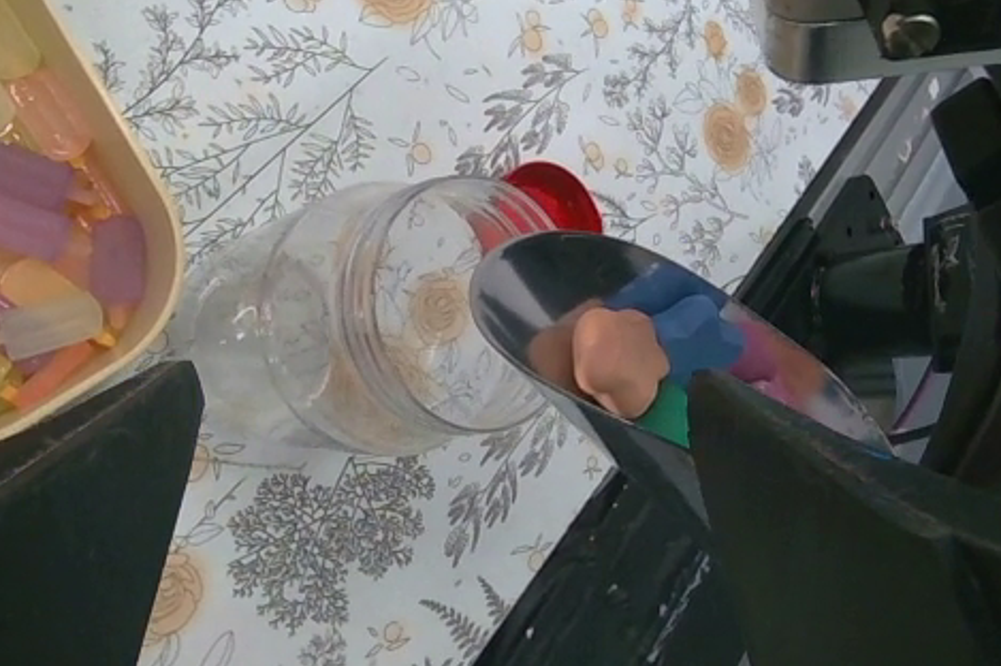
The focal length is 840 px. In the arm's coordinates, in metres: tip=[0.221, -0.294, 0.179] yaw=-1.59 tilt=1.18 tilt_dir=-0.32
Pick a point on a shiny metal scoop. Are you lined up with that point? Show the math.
Shiny metal scoop: pixel (534, 287)
Spot straight below the gripper: (164, 419)
Gap right in the image ≈ 0.026 m
Gap up in the image ≈ 0.022 m
Image right, in the arm's axes = (cos(yaw), sin(yaw)) = (cos(-1.59), sin(-1.59)) = (-0.019, -1.000)
Image up, in the arm's axes = (-sin(yaw), cos(yaw)) = (1.000, -0.019)
Move = gap right * image right + gap up * image up = 0.026 * (-0.019, -1.000) + 0.022 * (1.000, -0.019) = (0.022, -0.026) m
New position = tip + move = (0.221, -0.294) + (0.022, -0.026) = (0.243, -0.320) m
Distance to move = sqrt(0.022^2 + (-0.026)^2) = 0.034 m
Lined up (within 0.02 m)? 0.034 >= 0.02, so no
